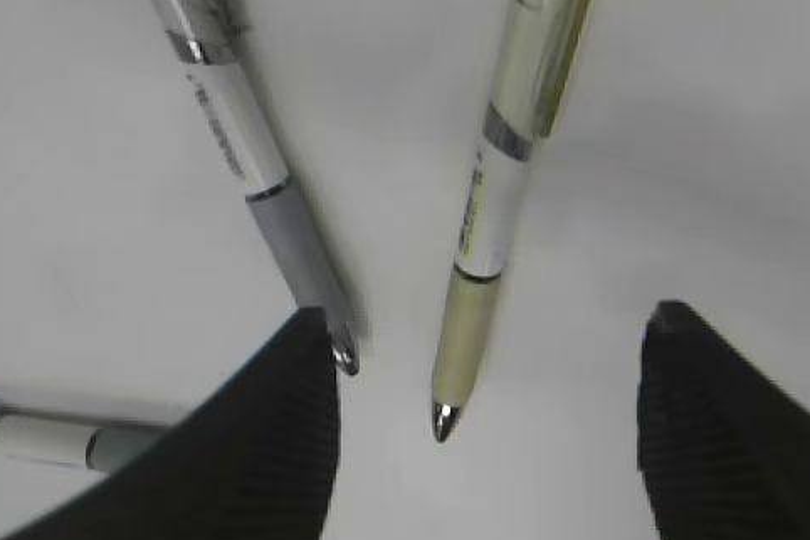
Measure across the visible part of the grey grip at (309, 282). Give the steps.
Actual size ≈ 1.2 cm
Opposite edges: (291, 292), (337, 269)
Size in pixels = √((337 - 291)² + (292 - 269)²) = 51 px
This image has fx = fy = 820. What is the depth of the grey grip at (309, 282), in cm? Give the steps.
Depth = focal length · actual size / size in pixels = 820 · 1.2 / 51 = 19.3 cm
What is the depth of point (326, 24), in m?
0.184
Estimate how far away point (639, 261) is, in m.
0.196
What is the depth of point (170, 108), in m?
0.198
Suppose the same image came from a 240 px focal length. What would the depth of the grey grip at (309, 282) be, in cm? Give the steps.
Depth = focal length · actual size / size in pixels = 240 · 1.2 / 51 = 5.6 cm
